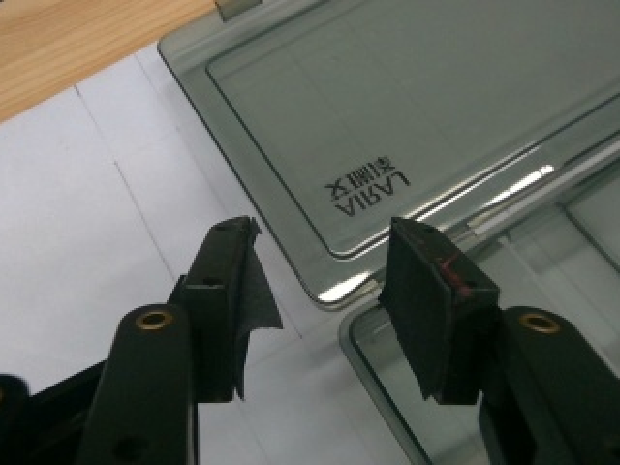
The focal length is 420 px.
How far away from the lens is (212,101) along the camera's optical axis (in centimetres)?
18.4

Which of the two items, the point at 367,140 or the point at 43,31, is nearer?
the point at 367,140

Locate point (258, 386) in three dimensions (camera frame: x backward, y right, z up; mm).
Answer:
(-145, -18, -54)

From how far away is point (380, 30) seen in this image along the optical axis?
0.194 meters

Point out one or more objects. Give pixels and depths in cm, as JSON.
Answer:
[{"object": "lid", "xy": [471, 107], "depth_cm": 17.8}]

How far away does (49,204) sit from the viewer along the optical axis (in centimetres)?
17.1

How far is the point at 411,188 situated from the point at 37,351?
0.154m

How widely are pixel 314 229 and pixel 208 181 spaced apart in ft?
0.180

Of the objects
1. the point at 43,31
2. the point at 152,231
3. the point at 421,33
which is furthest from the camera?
the point at 43,31

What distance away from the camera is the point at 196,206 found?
16.9 cm

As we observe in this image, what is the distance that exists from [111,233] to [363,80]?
12.5cm

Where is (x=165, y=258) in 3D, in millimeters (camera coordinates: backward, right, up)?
(-162, -57, -10)

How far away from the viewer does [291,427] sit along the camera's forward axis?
14.1 cm

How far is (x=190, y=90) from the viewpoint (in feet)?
0.613

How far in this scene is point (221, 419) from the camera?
0.142m

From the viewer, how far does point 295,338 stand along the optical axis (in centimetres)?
15.0

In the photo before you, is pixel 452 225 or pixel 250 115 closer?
pixel 452 225

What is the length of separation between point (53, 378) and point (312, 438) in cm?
9.7
